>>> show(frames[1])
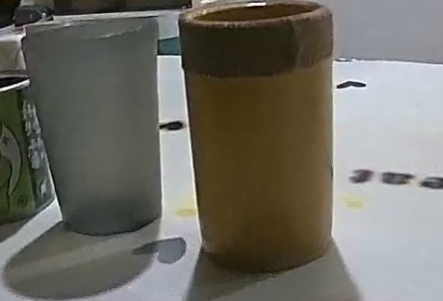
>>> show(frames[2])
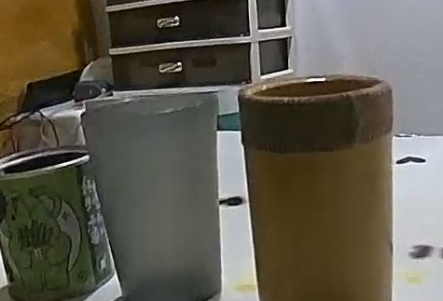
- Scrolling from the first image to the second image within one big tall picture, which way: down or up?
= up
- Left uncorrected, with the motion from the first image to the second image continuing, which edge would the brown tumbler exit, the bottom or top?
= bottom
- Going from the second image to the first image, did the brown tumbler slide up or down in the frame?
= up
